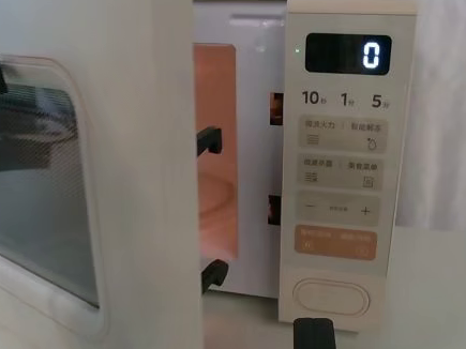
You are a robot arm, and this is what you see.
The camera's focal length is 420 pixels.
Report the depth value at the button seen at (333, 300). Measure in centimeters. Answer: 31.9 cm
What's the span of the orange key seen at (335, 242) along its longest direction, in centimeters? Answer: 5.8 cm
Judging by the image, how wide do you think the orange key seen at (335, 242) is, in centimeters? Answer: 2.1 cm
